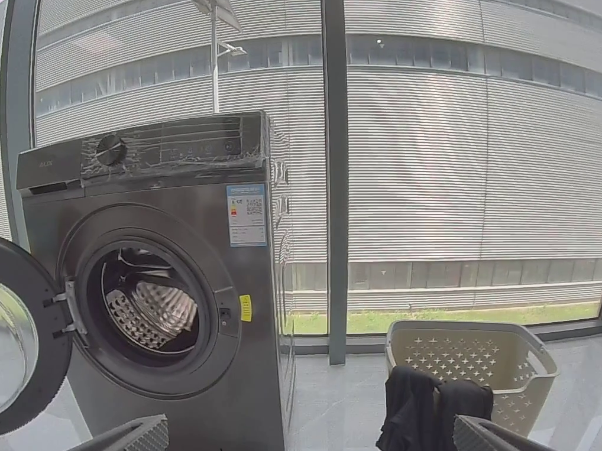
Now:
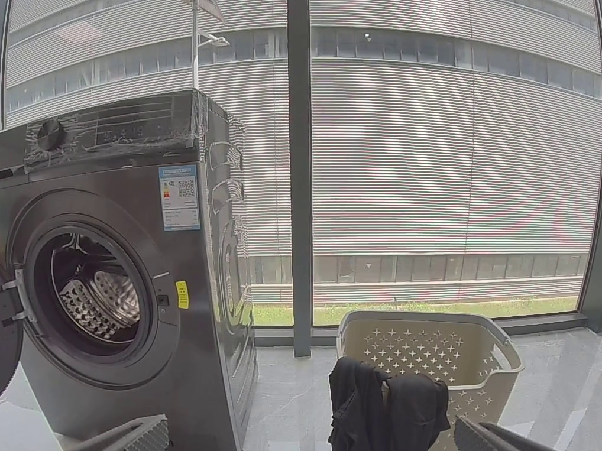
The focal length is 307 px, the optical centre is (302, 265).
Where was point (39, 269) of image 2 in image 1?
[91, 281]
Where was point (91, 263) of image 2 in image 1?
[134, 274]
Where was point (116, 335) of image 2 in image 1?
[163, 345]
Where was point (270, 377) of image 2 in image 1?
[308, 385]
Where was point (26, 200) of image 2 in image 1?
[82, 213]
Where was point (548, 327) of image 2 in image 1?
[571, 333]
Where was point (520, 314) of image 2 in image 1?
[544, 321]
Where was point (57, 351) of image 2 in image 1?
[107, 363]
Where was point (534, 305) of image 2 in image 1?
[550, 312]
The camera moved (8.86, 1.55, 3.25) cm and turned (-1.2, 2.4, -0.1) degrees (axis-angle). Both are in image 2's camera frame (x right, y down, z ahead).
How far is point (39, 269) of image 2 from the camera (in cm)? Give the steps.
In image 1: (91, 281)
Lens distortion: too large to triangulate
Depth by eye ≈ 56.0 cm
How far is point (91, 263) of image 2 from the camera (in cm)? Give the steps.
In image 1: (134, 274)
Lens distortion: too large to triangulate
Depth by eye ≈ 69.7 cm
